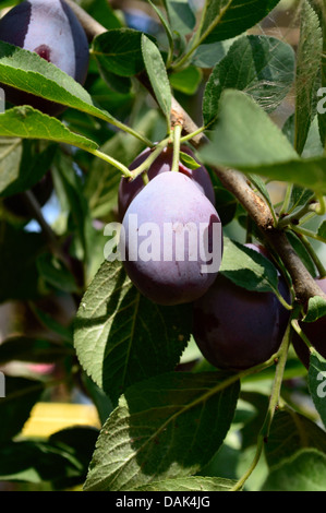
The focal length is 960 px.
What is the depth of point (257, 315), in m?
0.377
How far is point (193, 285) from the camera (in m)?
0.344
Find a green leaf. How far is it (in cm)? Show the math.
Position in the image: (163, 430)
Endpoints: (85, 482), (238, 382)
Apparent size = √((238 − 85)² + (482 − 382)²) = 183 px
Real size ≈ 7.2 cm
Distance from the camera = focal length × real size / apparent size = 960 × 7.2 / 183 = 37.8 cm
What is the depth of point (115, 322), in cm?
39.4
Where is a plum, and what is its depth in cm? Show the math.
Position in the image: (171, 240)
Endpoints: (169, 173), (173, 303)
Apparent size = √((173 − 169)² + (303 − 173)²) = 130 px
Real size ≈ 4.7 cm
Distance from the camera = focal length × real size / apparent size = 960 × 4.7 / 130 = 34.7 cm
